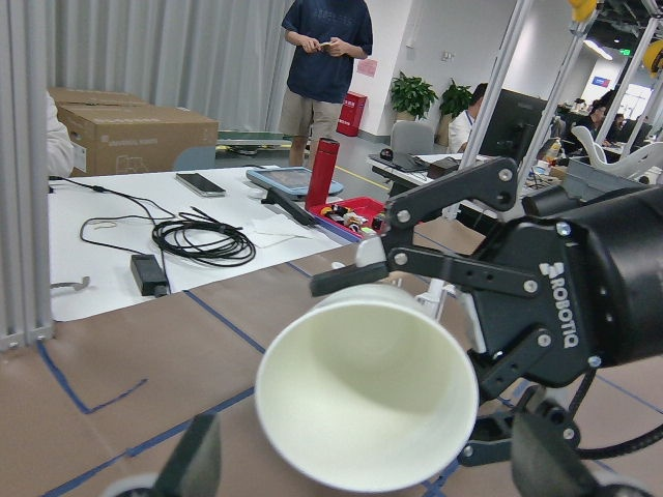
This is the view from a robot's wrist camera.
Given the gripper's current pointing direction, how far ahead of the fingertips is the cup at (367,390)?
A) 35 millimetres
B) 75 millimetres
B)
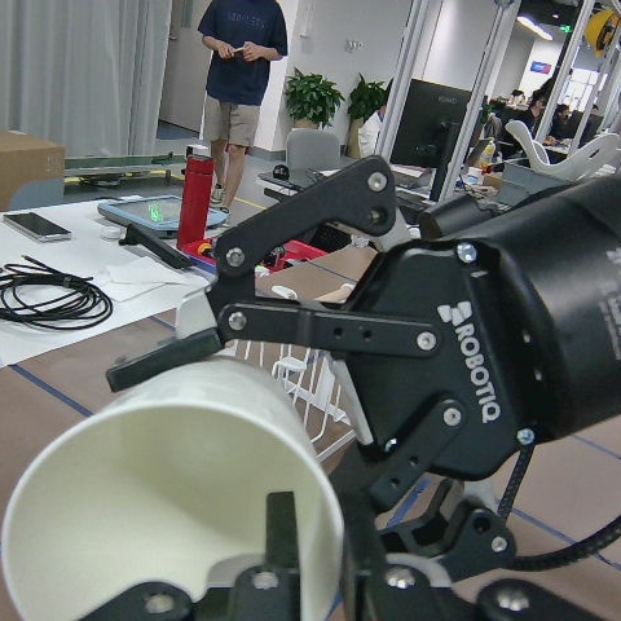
Given the gripper's current pointing direction, how far ahead of the fingertips is the cup at (146,492)?
A) 12 millimetres
B) 24 millimetres
C) 47 millimetres
C)
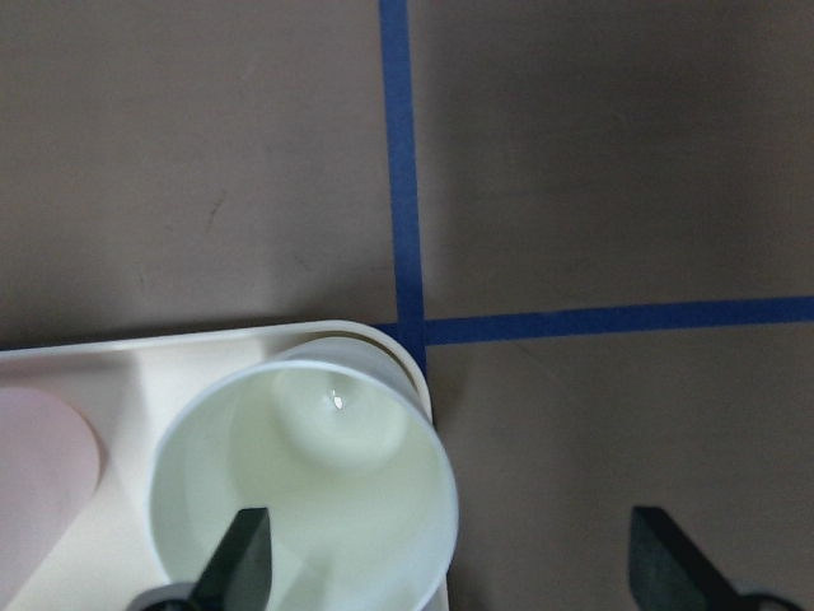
Given the gripper's current pointing direction, how far ahead of the fingertips is the cup at (318,435)?
A) 68 millimetres
B) 132 millimetres
A)
